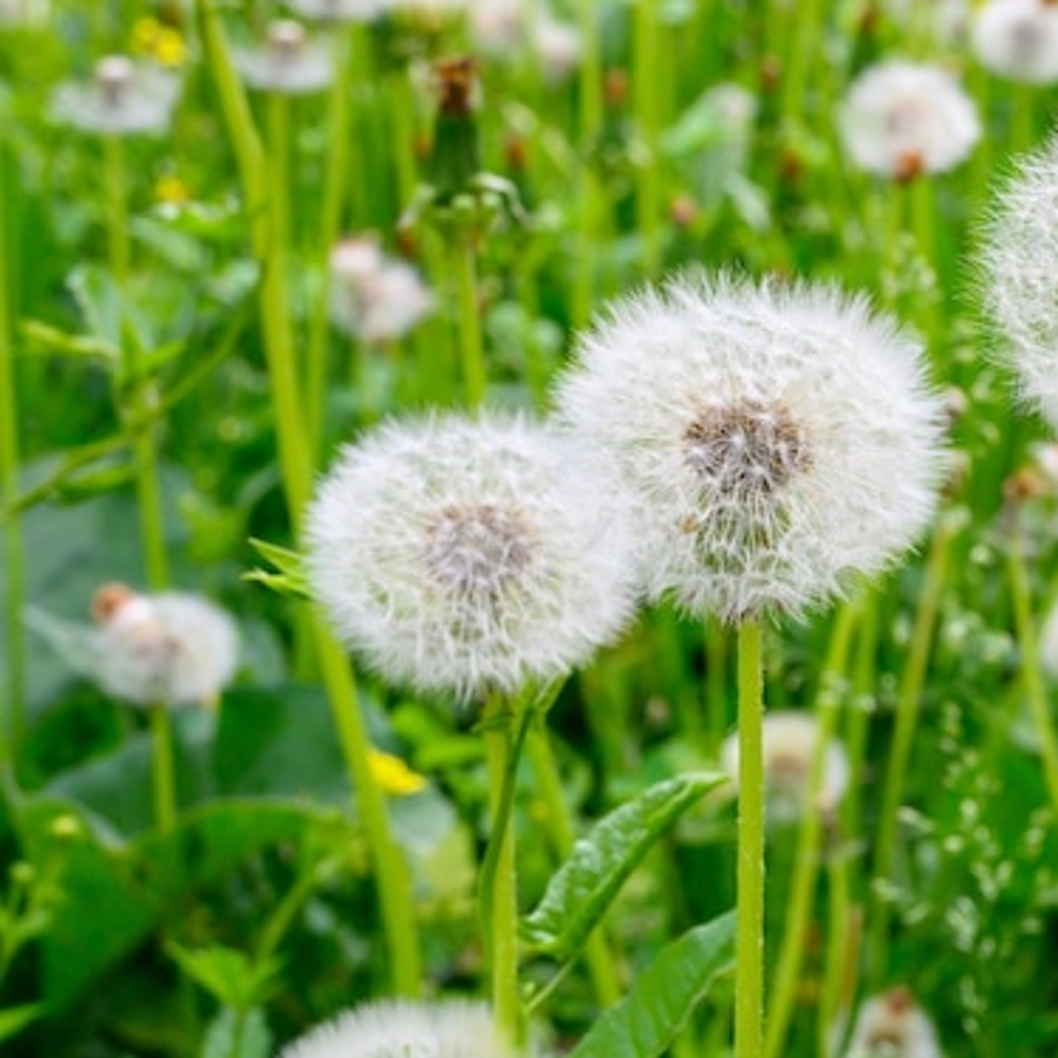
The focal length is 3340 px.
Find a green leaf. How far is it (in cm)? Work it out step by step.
Location: (609, 861)
Opposite edges: (533, 943), (697, 773)
Size in pixels = sqrt((697 - 533)**2 + (943 - 773)**2) = 236 px
Physical size ~ 2.7 cm
Depth = focal length * physical size / size in pixels = 3340 * 2.7 / 236 = 38.2 cm
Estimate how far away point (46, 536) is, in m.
0.697
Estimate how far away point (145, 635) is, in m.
0.568
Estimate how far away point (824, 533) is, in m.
0.369
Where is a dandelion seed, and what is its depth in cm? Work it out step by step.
Location: (759, 439)
Opposite edges: (578, 352), (926, 521)
Size in pixels = sqrt((926 - 578)**2 + (521 - 352)**2) = 387 px
Physical size ~ 4.3 cm
Depth = focal length * physical size / size in pixels = 3340 * 4.3 / 387 = 37.1 cm
